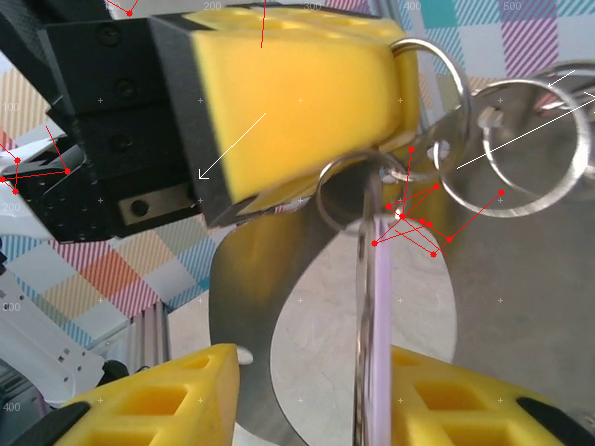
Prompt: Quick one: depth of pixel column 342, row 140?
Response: Close to 7 cm.

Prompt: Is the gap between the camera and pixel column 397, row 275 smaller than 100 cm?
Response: yes

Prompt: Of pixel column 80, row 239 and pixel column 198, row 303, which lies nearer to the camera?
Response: Pixel column 80, row 239 is in front.

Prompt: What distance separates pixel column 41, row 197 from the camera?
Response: That's 21 cm.

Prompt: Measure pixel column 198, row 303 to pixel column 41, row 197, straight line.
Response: 58 cm

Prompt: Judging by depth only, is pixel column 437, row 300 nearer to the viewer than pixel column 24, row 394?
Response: yes

